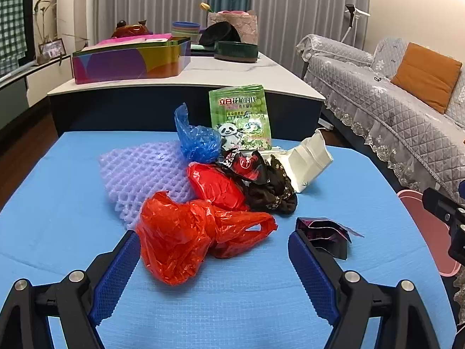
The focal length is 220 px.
The width across the green packet seen at 239,112 works out to 0.098 metres.
The green packet seen at 239,112 lies at a distance from the red wrapper seen at 211,185 of about 0.173 metres.
